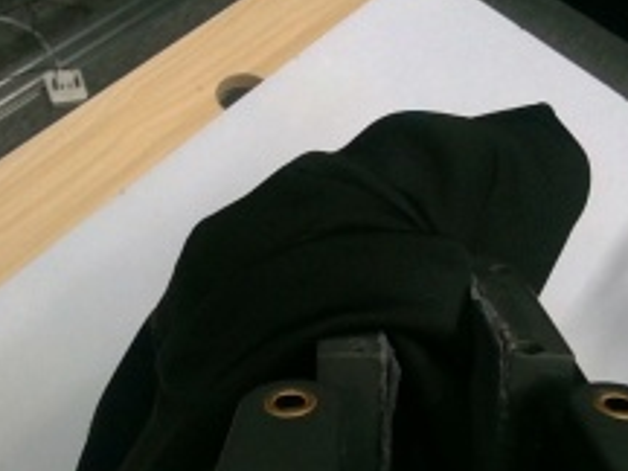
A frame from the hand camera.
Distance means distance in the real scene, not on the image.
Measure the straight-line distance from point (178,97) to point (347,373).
Roughly 503 mm in a straight line.

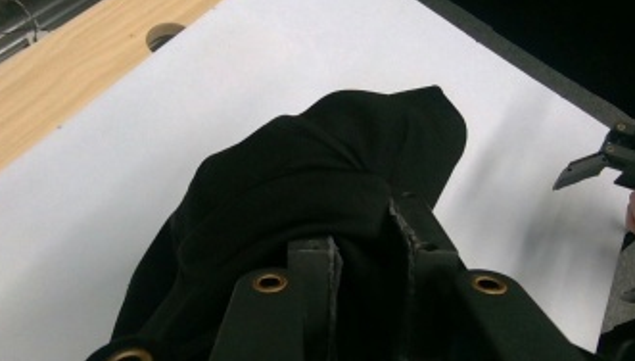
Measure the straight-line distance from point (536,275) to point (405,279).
Roughly 378 mm in a straight line.

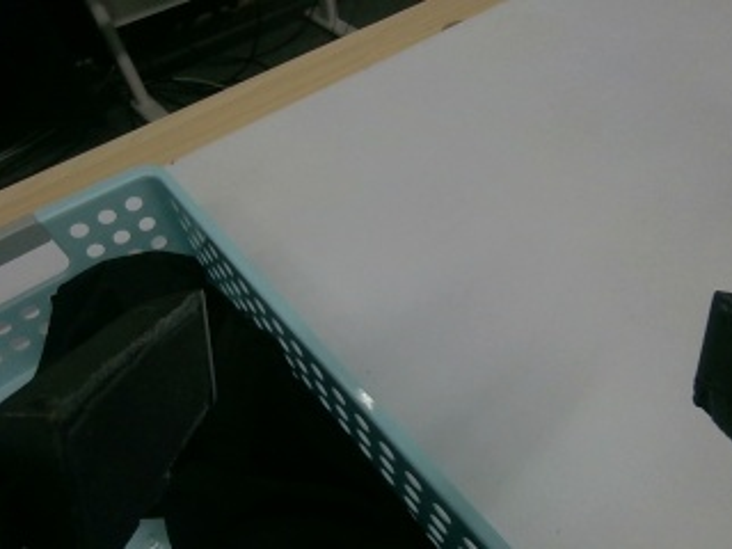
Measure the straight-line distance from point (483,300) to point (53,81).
Roughly 1499 mm in a straight line.

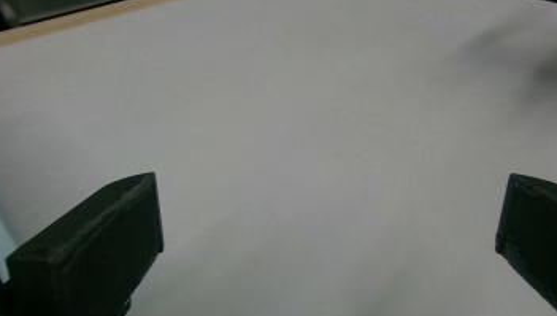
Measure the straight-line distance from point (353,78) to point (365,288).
Roughly 205 mm in a straight line.

